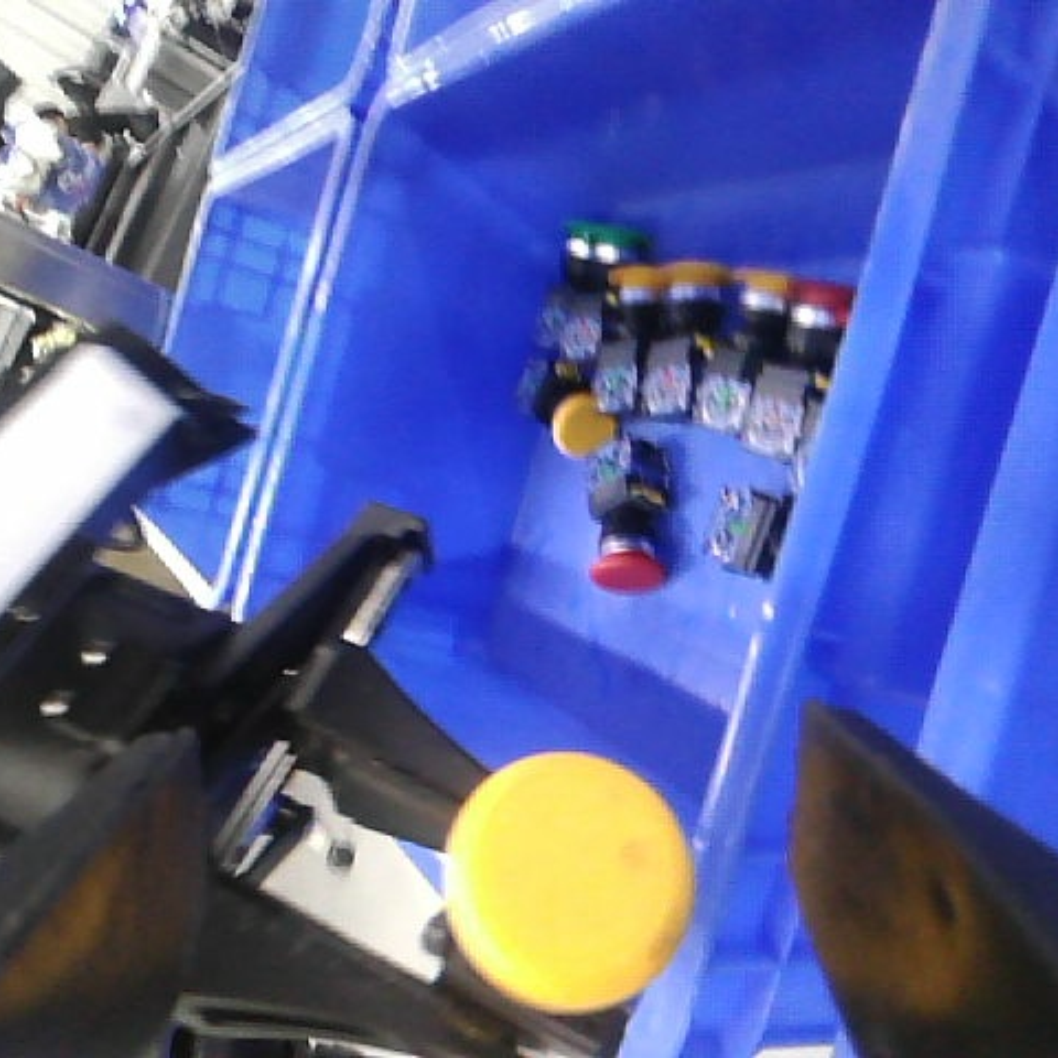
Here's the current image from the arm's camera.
Suppose the yellow button seen at (x=567, y=882) and the red button seen at (x=627, y=571) were aligned directly in front of the lens, one behind the other. Which would be hidden, the yellow button seen at (x=567, y=882) or the red button seen at (x=627, y=571)? Format: JSON
=> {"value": "the red button"}
Flicking between left and right images of a stereo camera here, which would appear to jump less: the yellow button seen at (x=567, y=882) or the red button seen at (x=627, y=571)? Format: JSON
=> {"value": "the red button"}
